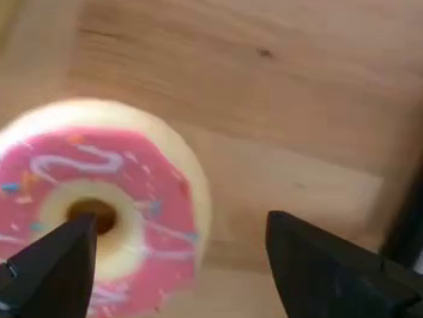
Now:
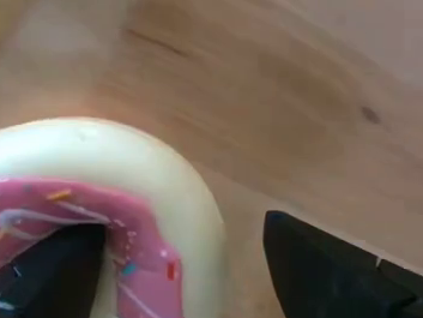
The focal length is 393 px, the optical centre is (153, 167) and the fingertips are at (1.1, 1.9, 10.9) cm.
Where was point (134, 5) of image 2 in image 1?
[82, 10]
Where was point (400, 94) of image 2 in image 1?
[285, 35]
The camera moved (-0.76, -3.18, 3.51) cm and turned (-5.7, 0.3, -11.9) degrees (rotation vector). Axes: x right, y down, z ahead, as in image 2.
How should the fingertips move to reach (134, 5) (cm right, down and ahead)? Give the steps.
In image 1: (82, 10)
Lens distortion: small
With the camera's turn undone = (82, 10) rotated by (5.7, -0.3, 11.9) degrees = (116, -50)
Disparity in y = -50 - 5 = -55 px
Pixels from centre = -50 - 167 = -217 px
Depth = (focal length × move down - pixels from centre × move ahead) / disparity = (393 × (-3.18) - (-217) × 3.51) / (-55) = (-1249.74 - (-761.67)) / (-55) = -488.07 / (-55) = 8.9 cm
Right of the camera = (x - centre x) × depth / focal length = (134 - 153) × 8.9 / 393 = -0.4 cm
Down from the camera = (y - centre y) × depth / focal length = (5 - 167) × 8.9 / 393 = -3.7 cm
From the fingertips = (right, down, depth) - fingertips = (-0.4, -3.7, 8.9) - (1.1, 1.9, 10.9) = (-1.5, -5.6, -2.0) cm
Would closing now pinch that exact spot? no
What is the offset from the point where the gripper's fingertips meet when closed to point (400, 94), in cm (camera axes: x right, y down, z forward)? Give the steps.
In image 1: (285, 35)
Lens distortion: small
With the camera's turn undone = (285, 35) rotated by (5.7, -0.3, 11.9) degrees = (317, 22)
Disparity in x = 317 - 400 = -83 px
Pixels from centre = 317 - 153 = 164 px
Depth = (focal length × move right - pixels from centre × move ahead) / disparity = (393 × (-0.76) - 164 × 3.51) / (-83) = (-298.68 - 575.64) / (-83) = -874.32 / (-83) = 10.5 cm
Right of the camera = (x - centre x) × depth / focal length = (400 - 153) × 10.5 / 393 = 6.6 cm
Down from the camera = (y - centre y) × depth / focal length = (94 - 167) × 10.5 / 393 = -2.0 cm
From the fingertips = (right, down, depth) - fingertips = (6.6, -2.0, 10.5) - (1.1, 1.9, 10.9) = (5.5, -3.9, -0.4) cm
Would closing now pinch that exact spot? no
